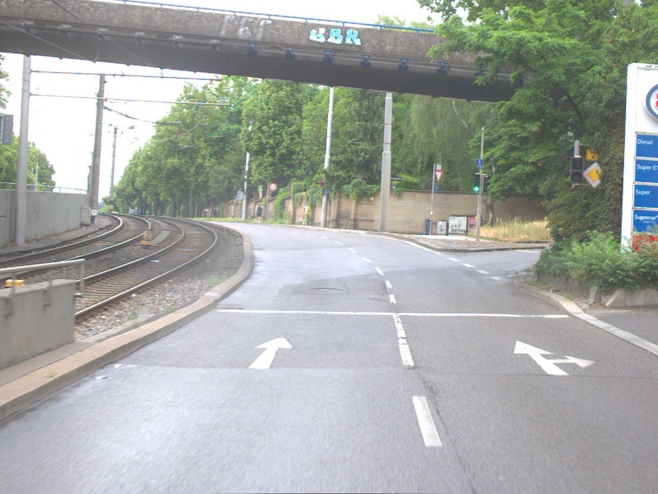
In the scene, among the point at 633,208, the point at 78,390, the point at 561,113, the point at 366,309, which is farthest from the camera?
the point at 561,113

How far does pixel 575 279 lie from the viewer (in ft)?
101

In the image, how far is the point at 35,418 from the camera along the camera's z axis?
1091 centimetres

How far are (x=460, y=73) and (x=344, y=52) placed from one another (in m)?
3.11

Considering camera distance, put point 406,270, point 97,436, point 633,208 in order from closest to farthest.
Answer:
point 97,436 → point 633,208 → point 406,270

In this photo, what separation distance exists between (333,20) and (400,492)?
30277mm

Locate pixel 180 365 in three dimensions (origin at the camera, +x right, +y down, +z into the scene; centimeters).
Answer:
(-161, 129, 1534)

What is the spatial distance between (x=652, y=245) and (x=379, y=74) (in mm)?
12687

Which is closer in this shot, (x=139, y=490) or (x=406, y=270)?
(x=139, y=490)

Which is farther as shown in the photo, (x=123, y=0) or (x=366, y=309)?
(x=123, y=0)

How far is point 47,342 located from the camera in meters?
14.2

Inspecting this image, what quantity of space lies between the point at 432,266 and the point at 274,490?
35437 mm

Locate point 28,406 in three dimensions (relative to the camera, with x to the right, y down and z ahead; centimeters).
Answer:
(-239, 125, 1117)

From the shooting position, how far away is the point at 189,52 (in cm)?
3820

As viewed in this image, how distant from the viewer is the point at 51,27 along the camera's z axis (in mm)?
36899

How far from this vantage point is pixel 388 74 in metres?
38.0

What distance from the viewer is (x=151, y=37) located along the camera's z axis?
1452 inches

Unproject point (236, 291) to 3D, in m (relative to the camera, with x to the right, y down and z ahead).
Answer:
(-1.89, 0.90, 28.87)

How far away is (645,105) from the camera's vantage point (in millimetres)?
28195

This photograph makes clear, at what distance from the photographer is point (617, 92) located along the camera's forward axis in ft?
96.1

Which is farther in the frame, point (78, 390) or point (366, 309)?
point (366, 309)

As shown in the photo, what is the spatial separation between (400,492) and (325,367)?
24.2ft

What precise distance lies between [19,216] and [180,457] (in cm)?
3858
